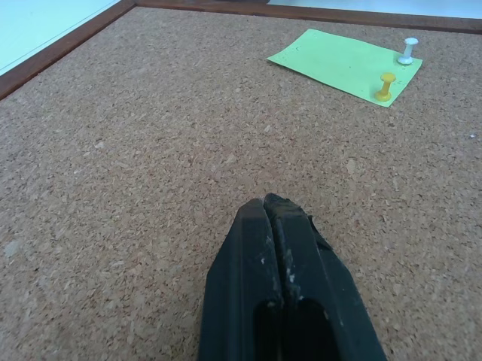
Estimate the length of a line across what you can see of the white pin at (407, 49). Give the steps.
True span ≈ 1.4 cm
Opposite edges: (404, 63), (411, 37)
Apparent span = √((411 - 404)² + (63 - 37)²) = 27 px
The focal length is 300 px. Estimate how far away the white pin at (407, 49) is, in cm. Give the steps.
Distance from the camera = focal length · true span / apparent span = 300 · 1.4 / 27 = 15.6 cm
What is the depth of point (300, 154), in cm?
12.7
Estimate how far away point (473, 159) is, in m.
0.119
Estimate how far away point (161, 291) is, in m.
0.093
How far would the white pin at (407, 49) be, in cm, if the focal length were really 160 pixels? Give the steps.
Distance from the camera = focal length · true span / apparent span = 160 · 1.4 / 27 = 8.3 cm
